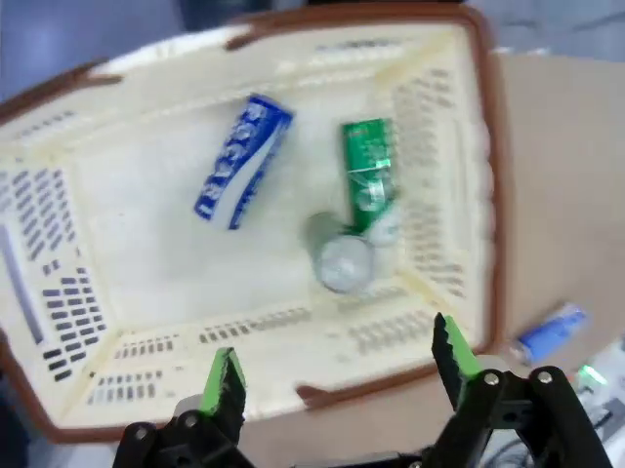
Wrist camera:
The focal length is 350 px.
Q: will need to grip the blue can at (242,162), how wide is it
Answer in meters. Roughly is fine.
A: Best guess: 0.05m.
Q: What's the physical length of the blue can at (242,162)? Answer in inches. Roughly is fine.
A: Maybe 5in.
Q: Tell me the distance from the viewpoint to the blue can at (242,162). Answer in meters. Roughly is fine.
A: I'd estimate 0.32m.
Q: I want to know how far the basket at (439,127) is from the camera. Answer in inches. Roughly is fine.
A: Around 10in.
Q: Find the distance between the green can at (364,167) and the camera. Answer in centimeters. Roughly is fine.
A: Estimated at 34cm.
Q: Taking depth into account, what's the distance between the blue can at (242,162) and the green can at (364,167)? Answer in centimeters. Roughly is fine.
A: Roughly 12cm.
